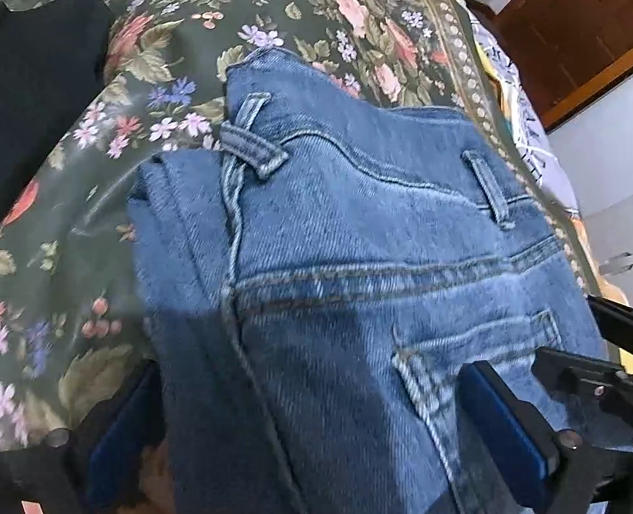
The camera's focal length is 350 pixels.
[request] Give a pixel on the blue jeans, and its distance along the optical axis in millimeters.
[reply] (369, 269), 107 mm
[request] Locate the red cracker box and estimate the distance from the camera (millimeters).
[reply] There isn't a red cracker box in this view.
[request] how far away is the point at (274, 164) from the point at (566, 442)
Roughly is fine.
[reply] ~119 mm
